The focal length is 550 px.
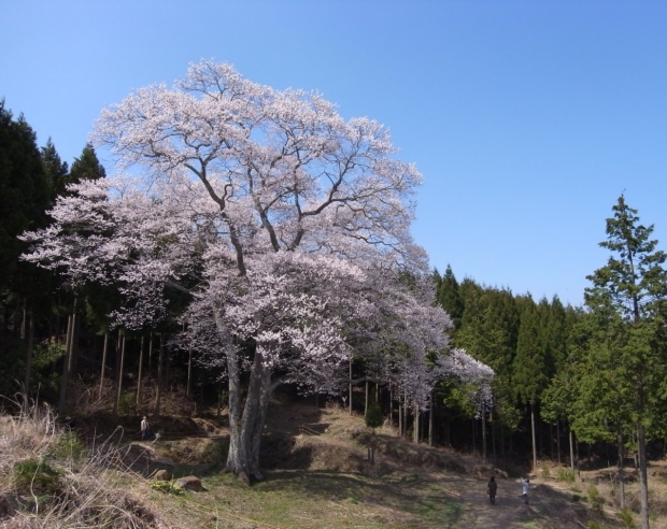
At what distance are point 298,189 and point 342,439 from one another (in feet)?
50.8

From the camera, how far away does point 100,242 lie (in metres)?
16.6

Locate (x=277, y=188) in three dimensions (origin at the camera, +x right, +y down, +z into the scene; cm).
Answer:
(-160, -215, 1568)

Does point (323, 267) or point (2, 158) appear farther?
point (2, 158)

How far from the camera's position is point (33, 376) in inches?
775

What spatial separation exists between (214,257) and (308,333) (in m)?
4.28

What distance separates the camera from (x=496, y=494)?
18.9 metres

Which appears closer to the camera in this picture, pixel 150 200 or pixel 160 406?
pixel 150 200

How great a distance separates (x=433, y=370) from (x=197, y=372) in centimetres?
1838

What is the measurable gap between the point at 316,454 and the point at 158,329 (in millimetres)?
9088

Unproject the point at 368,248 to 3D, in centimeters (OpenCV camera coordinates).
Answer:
(103, -46, 1623)

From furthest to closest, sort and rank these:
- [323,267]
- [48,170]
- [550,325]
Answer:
[550,325], [48,170], [323,267]

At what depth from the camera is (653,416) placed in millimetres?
16625

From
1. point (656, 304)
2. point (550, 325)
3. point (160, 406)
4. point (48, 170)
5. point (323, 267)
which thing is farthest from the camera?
point (550, 325)

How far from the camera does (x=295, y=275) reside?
14516 millimetres

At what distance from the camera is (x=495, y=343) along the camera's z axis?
3334cm

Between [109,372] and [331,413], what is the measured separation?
1297 centimetres

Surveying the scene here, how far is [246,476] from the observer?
14.9 m

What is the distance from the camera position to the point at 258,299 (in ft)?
45.8

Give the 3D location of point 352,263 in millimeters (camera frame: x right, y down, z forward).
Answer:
(527, -15, 15453)

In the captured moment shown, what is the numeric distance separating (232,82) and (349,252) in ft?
18.9

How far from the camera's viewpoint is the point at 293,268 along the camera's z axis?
47.9ft

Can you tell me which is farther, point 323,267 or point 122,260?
point 122,260
